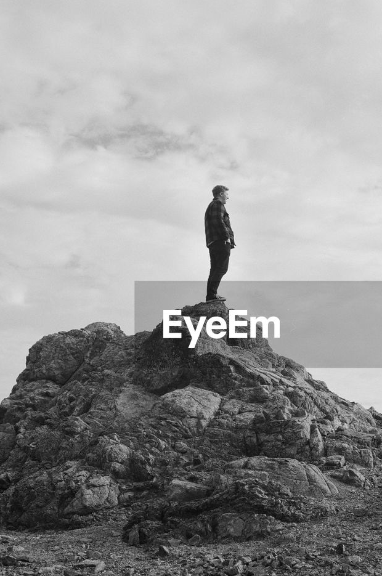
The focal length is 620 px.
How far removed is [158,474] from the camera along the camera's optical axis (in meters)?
17.0

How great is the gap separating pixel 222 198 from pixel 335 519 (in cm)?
1307

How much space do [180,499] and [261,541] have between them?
2739 millimetres

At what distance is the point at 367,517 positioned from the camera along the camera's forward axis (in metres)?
14.0

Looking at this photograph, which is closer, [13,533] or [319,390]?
[13,533]

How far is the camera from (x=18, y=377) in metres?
26.4

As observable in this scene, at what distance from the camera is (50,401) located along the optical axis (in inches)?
930

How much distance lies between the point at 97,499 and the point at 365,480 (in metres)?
7.16

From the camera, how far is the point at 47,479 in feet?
57.1

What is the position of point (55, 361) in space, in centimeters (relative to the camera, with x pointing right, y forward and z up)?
(-545, 2526, -299)

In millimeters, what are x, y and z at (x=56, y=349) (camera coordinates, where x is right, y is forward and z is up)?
(-5474, 25619, -2546)

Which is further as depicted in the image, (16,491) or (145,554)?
(16,491)

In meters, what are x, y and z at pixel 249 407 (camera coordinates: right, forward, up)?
(1.83, 19.43, -3.78)

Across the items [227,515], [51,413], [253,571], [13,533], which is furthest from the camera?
[51,413]

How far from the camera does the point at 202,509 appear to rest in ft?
47.0

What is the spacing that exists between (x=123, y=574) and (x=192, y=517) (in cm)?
294

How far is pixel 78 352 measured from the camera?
25.5 meters

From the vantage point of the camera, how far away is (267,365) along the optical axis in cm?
2305

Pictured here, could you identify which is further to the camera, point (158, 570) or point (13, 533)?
point (13, 533)

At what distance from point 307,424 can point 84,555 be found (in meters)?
7.94

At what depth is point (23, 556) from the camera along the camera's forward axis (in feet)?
42.6

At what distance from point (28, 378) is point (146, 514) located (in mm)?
12674

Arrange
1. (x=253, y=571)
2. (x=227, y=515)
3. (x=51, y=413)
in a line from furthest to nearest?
(x=51, y=413), (x=227, y=515), (x=253, y=571)
